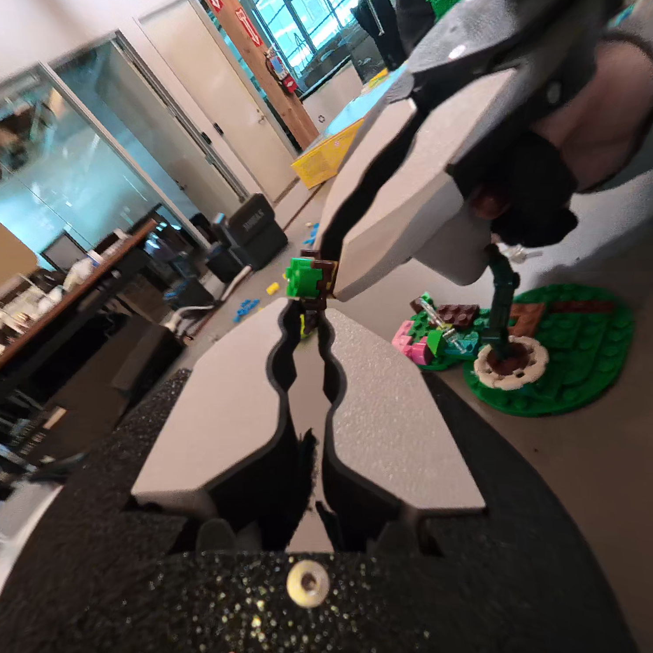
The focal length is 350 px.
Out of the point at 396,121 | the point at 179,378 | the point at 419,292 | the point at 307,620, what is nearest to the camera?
the point at 307,620

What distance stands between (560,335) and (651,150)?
9.2 centimetres

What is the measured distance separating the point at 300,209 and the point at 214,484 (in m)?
0.664

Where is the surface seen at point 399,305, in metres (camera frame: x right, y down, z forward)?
(0.052, -0.014, 0.270)

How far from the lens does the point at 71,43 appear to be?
337.6 cm

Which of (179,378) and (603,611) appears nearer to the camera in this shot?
(603,611)

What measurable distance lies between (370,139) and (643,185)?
0.550 feet

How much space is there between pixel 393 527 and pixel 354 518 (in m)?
0.015

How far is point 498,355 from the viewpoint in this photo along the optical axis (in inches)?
6.11

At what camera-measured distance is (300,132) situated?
145.02 inches

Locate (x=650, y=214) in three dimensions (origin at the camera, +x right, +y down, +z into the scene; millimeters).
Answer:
(168, -58, 200)

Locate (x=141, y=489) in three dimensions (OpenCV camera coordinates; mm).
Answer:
(-34, 30, 62)

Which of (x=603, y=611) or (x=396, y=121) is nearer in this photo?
(x=603, y=611)

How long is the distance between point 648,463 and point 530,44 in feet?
0.472

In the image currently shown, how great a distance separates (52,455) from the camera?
1.495 feet

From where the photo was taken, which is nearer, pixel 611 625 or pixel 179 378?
pixel 611 625

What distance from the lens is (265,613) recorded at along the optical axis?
4.4cm

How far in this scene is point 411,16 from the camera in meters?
1.687

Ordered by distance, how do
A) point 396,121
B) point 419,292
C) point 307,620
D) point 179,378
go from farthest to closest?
point 419,292 > point 396,121 > point 179,378 > point 307,620

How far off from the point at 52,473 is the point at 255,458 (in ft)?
1.638

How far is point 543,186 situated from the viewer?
0.426 feet

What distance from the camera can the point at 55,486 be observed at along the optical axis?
40.8 centimetres

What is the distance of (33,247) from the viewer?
10.060 feet
